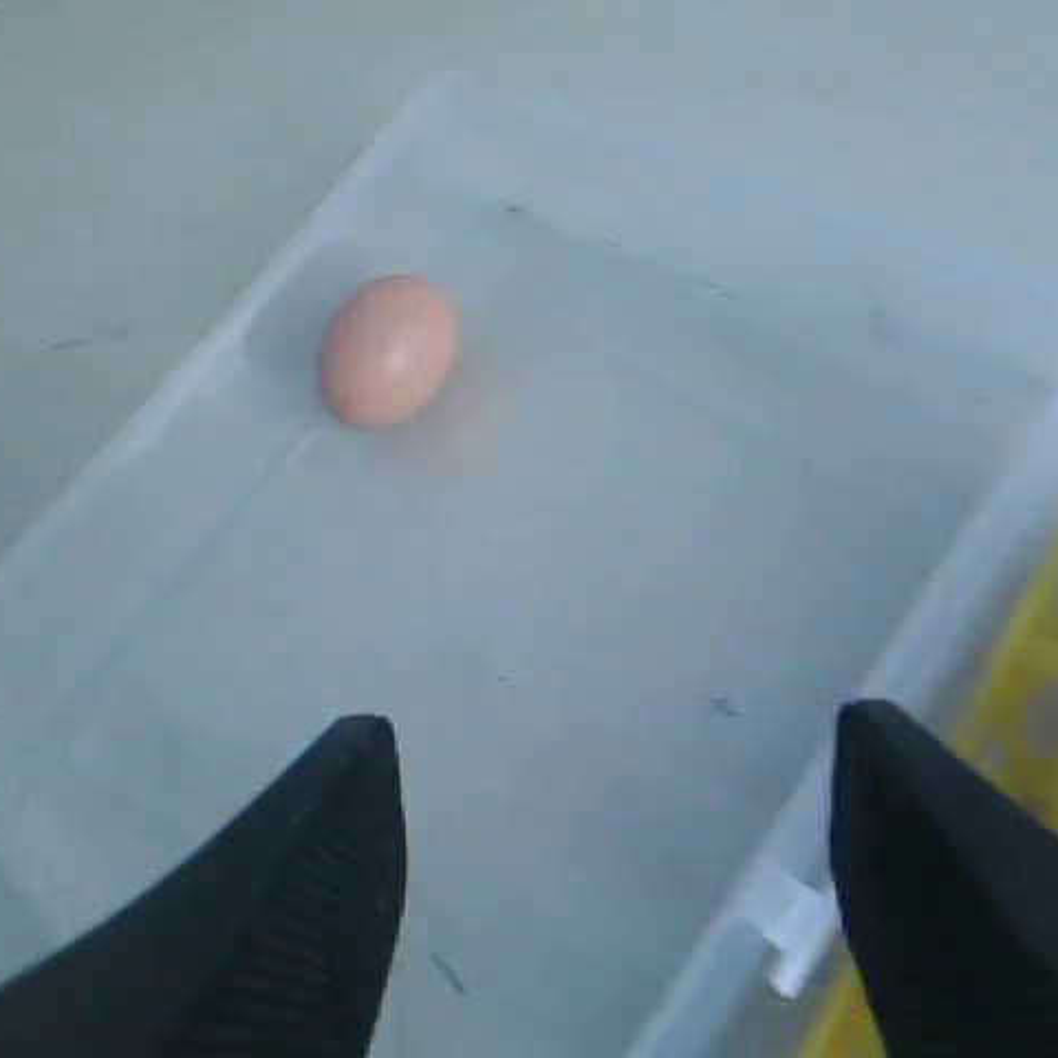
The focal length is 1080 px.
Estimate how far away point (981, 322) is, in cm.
33.3
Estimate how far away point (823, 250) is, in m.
0.363
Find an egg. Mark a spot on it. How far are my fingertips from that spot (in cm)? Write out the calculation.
Where the fingertips would meet: at (614, 791), depth ~ 12.0 cm
Egg: at (386, 347), depth ~ 34.8 cm
Forward = object depth - fingertip depth = 34.8 - 12.0 = 22.8 cm
Right of the fingertips ~ -7.0 cm
Down from the fingertips ~ -7.8 cm
Straight-line distance = sqrt(forward**2 + right**2 + down**2) = sqrt(22.8**2 + (-7.0)**2 + (-7.8)**2) = 25.1 cm
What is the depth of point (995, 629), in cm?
26.6
